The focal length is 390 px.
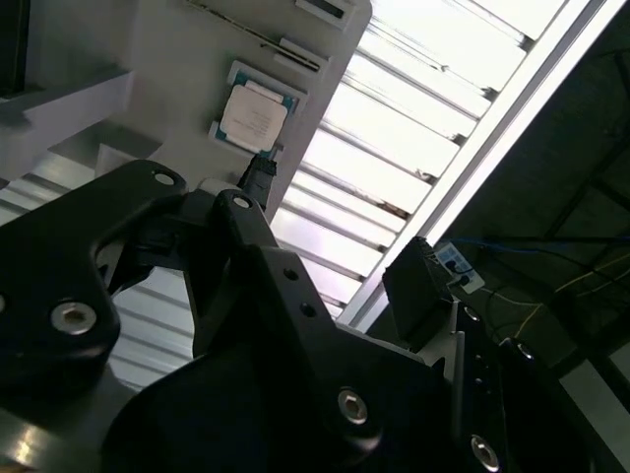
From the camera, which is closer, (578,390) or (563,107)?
(563,107)

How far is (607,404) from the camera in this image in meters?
1.387

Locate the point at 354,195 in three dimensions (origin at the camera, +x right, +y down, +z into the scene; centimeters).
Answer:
(3.6, -3.3, 34.4)

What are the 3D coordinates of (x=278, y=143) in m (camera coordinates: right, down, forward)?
(-0.028, -0.071, 0.309)

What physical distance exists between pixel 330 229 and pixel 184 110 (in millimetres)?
159

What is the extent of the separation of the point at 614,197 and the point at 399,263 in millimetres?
1320

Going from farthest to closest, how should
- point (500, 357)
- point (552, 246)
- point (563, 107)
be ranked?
point (552, 246) > point (563, 107) > point (500, 357)

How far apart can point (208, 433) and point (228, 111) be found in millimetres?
263

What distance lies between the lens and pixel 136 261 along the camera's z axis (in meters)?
0.096

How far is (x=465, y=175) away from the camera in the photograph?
330 millimetres

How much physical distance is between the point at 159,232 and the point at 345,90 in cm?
23.6

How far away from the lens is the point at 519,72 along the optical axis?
0.943 feet

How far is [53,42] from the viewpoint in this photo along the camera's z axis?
0.281 meters

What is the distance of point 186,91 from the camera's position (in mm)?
295

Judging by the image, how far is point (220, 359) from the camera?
0.072 metres

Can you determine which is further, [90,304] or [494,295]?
[494,295]

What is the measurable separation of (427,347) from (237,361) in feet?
0.224

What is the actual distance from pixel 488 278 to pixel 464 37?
1260 millimetres

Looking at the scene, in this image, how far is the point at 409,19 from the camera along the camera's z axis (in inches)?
10.76

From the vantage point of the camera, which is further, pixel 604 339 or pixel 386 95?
pixel 604 339

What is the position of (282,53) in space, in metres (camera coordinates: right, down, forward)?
(-0.021, -0.122, 0.263)

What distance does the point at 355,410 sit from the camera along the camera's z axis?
0.063 meters

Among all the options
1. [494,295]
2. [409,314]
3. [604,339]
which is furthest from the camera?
[494,295]
